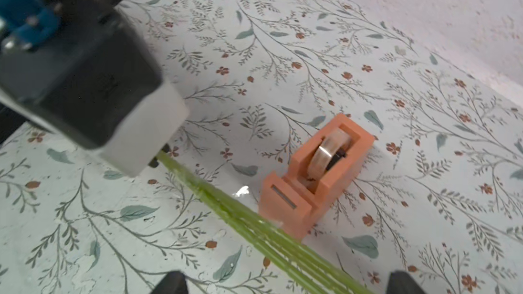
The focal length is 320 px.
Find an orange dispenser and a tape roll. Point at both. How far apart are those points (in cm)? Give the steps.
Orange dispenser: pixel (299, 196), depth ≈ 25.5 cm
Tape roll: pixel (337, 141), depth ≈ 28.2 cm
Difference across the image ≈ 5.2 cm
Depth difference = 28.2 - 25.5 = 2.7 cm
Total distance = √(difference across the image² + depth difference²) = √(5.2² + 2.7²) = 5.9 cm
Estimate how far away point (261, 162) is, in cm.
34.2
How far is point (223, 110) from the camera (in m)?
0.38
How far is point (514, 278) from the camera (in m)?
0.30
